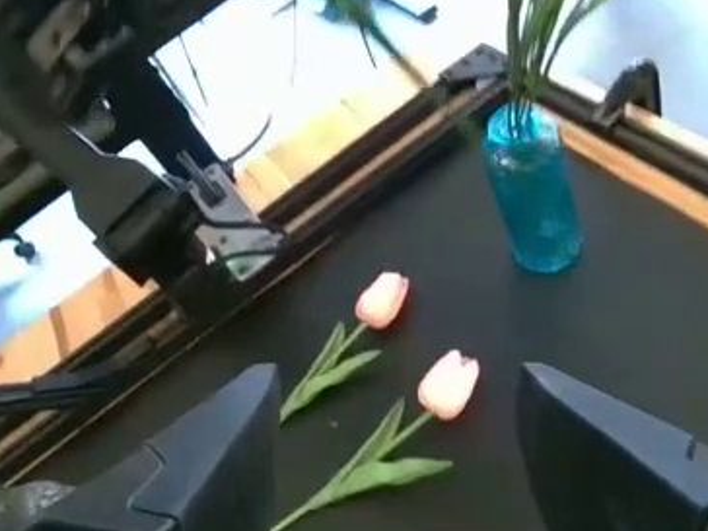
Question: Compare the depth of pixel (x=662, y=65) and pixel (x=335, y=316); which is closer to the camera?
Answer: Pixel (x=335, y=316)

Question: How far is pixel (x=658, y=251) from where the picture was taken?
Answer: 18.3 in

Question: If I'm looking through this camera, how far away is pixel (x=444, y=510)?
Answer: 16.1 in

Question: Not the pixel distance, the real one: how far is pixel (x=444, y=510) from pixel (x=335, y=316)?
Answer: 7.7 in

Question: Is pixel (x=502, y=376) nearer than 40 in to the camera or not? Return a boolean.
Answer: True

